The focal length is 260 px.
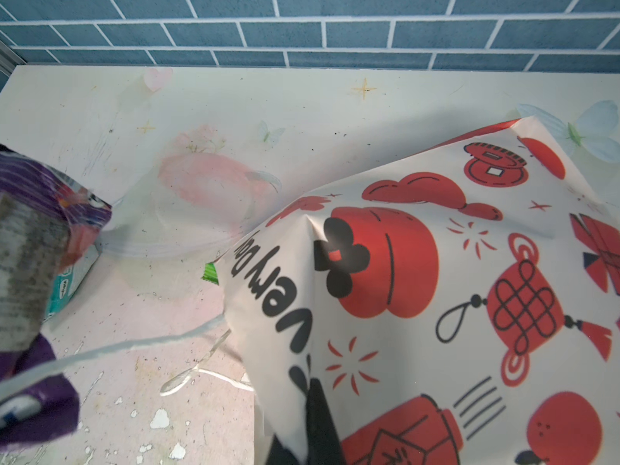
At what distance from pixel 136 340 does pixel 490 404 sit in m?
0.33

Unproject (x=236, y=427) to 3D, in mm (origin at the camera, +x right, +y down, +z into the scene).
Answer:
(-73, 182, 252)

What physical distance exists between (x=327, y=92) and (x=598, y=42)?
33.2 centimetres

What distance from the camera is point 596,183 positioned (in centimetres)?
30.3

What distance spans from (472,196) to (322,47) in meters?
0.33

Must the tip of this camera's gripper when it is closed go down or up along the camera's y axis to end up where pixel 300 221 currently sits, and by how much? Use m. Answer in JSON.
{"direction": "up", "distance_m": 0.059}

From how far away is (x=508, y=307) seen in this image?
14.4 cm

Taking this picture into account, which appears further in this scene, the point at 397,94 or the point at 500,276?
the point at 397,94

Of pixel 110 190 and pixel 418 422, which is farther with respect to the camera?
pixel 110 190

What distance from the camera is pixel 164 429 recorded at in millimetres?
257

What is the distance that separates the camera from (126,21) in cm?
41.1

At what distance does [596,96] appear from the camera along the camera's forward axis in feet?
1.11

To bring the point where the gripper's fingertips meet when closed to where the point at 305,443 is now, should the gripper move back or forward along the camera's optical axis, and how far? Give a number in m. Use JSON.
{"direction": "back", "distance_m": 0.029}

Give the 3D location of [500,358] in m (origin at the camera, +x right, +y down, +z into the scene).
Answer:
(0.099, 0.061, 0.137)

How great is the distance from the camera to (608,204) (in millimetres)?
293

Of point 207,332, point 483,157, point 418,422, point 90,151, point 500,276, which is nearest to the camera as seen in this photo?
point 418,422

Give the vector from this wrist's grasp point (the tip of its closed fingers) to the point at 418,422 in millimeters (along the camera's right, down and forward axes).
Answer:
(54, 28, 27)

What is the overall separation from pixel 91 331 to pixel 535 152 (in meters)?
0.47

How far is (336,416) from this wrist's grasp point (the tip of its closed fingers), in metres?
0.03

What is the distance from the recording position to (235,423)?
253mm

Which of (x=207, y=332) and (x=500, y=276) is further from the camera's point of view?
(x=207, y=332)

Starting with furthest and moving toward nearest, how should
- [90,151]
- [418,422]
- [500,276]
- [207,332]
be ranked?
[90,151] → [207,332] → [500,276] → [418,422]

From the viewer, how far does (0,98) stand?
45.3 cm

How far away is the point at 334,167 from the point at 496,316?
9.52 inches

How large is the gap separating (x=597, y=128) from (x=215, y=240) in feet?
1.55

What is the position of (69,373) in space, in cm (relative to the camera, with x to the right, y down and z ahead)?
(-27.4, 15.0, 28.3)

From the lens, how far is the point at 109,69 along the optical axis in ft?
1.47
